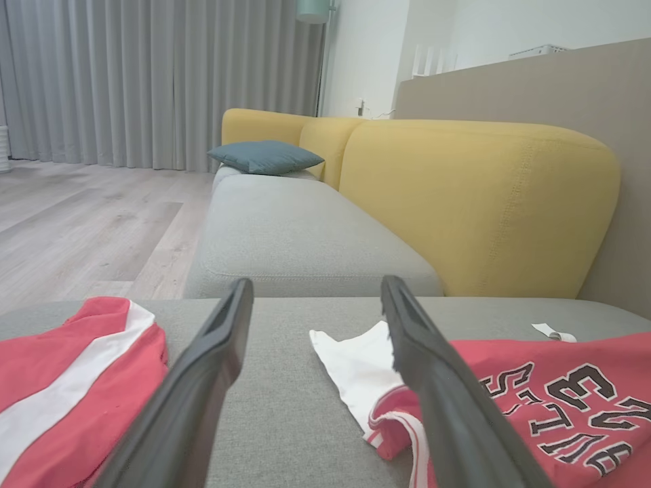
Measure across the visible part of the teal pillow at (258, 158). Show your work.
Physical size ≈ 61.3 cm
Edges: (211, 158), (322, 158)
Size in the image = 322 − 211 = 111 px
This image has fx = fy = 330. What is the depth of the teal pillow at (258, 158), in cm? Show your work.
Distance from the camera = focal length × physical size / size in the image = 330 × 61.3 / 111 = 182.2 cm
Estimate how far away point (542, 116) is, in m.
0.917
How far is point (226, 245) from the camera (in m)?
0.721
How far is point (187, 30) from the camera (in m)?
3.079
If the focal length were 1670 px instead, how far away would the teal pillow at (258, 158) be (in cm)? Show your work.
Distance from the camera = focal length × physical size / size in the image = 1670 × 61.3 / 111 = 922.3 cm
